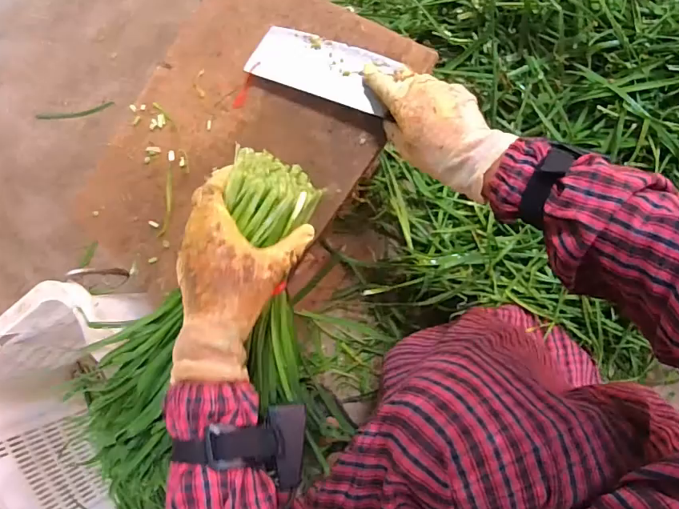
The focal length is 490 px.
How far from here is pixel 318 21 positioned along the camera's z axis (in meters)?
0.53

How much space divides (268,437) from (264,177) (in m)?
0.21

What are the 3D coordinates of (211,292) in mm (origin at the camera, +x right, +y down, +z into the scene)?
(-98, 31, 375)

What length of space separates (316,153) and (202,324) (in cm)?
25.2

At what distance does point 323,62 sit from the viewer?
20.25 inches

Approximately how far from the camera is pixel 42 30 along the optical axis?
96.7cm

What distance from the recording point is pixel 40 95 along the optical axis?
95.5cm

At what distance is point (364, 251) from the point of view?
80.4cm

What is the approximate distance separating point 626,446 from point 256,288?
1.075ft

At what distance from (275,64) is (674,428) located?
56.7 cm

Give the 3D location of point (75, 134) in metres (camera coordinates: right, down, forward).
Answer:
(-0.570, -0.239, 0.930)

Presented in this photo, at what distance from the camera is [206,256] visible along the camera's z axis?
0.38m

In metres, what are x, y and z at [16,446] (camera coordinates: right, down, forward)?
(-0.598, 0.399, 0.741)

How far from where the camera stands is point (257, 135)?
55.2cm

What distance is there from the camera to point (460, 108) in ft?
1.39

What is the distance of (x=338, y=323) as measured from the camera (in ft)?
2.64
